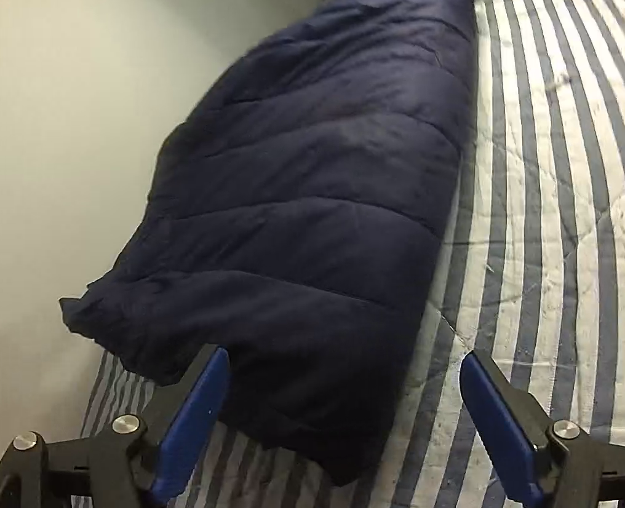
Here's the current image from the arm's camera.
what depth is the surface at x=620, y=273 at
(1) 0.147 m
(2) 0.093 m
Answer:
1
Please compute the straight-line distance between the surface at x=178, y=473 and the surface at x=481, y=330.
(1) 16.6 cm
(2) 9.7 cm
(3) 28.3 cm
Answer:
1
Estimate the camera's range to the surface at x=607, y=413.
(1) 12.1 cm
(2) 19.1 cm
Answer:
1
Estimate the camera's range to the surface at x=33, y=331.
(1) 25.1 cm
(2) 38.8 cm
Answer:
2
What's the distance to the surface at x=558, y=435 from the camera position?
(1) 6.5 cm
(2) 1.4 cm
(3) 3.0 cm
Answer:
1
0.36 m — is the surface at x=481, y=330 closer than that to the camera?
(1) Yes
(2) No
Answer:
1
